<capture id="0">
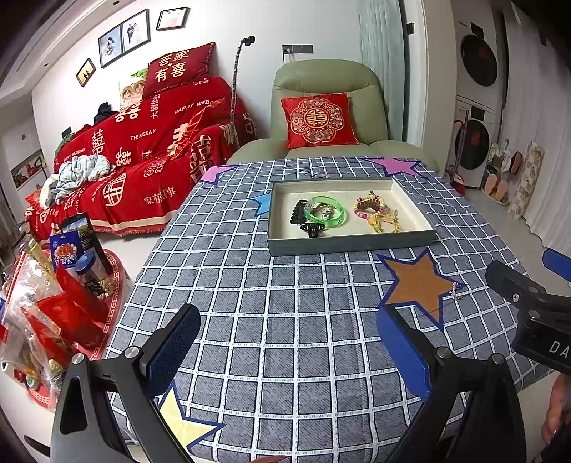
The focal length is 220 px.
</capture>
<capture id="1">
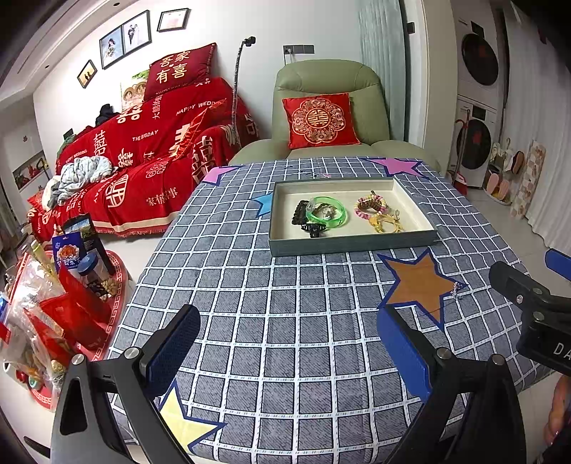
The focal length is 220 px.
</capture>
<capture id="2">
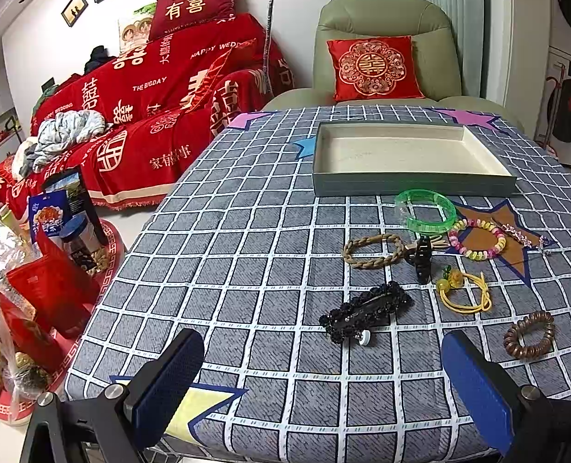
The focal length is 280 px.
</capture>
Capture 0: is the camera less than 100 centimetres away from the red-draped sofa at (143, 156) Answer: No.
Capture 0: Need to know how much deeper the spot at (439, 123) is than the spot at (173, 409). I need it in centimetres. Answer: Around 84.5 centimetres, I think.
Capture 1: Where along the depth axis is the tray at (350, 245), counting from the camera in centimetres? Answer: About 33.3 centimetres.
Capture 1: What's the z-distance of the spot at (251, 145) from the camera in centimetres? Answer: It's about 101.9 centimetres away.
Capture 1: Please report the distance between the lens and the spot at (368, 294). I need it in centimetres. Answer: 28.0 centimetres, roughly.
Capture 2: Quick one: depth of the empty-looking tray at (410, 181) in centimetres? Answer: 32.8 centimetres, roughly.
